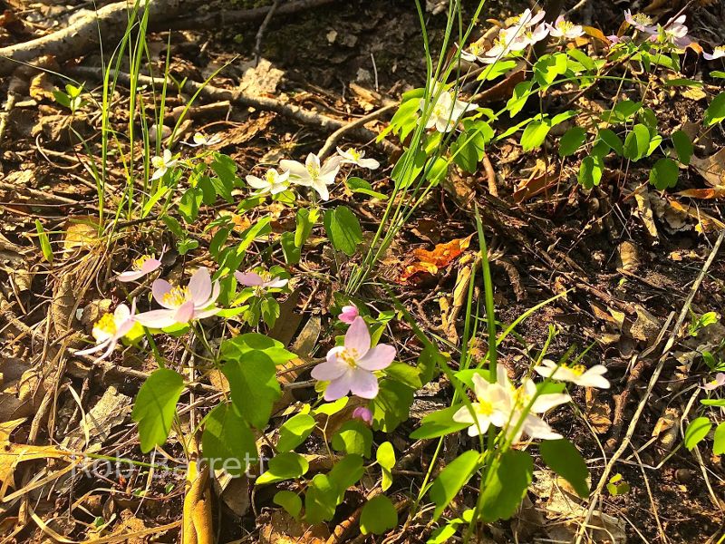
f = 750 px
| depth at the white flower seen at (x=575, y=374) (cm) | 16.3 |
| object width the pink flower seen at (x=353, y=364) (cm) | 1.8 |
| distance the white flower seen at (x=575, y=374) to the pink flower seen at (x=353, y=364) (cm) | 4.9 |
| longest extent of the white flower seen at (x=575, y=374) (cm) | 1.6 |
| the green leaf seen at (x=157, y=407) camera distance (cm) | 16.3 |
| approx. length of the green leaf seen at (x=157, y=407) (cm) | 1.9 |
